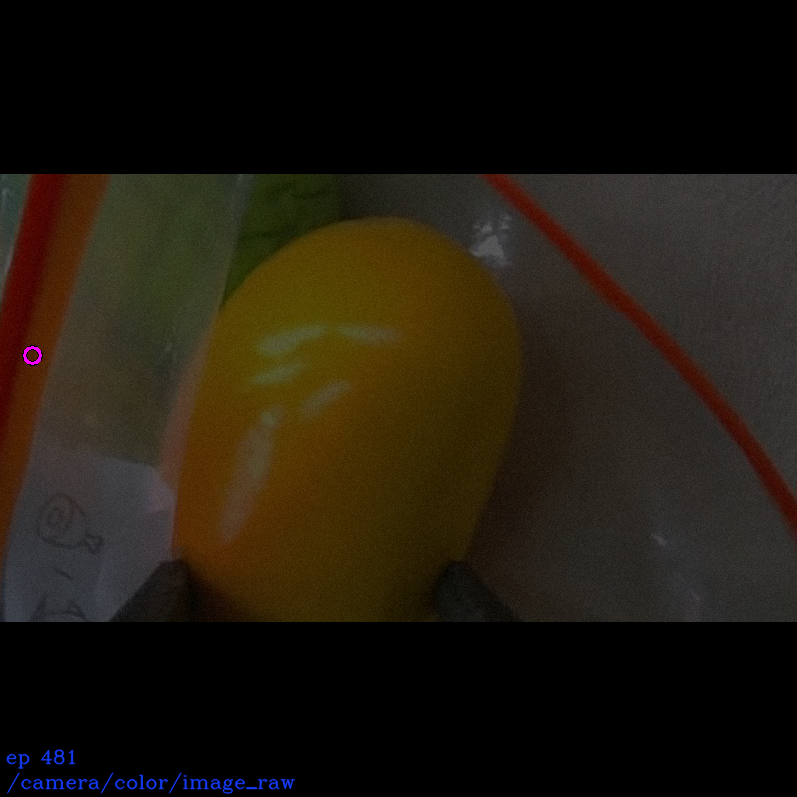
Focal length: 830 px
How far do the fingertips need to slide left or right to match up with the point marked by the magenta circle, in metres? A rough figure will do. 0.03m left
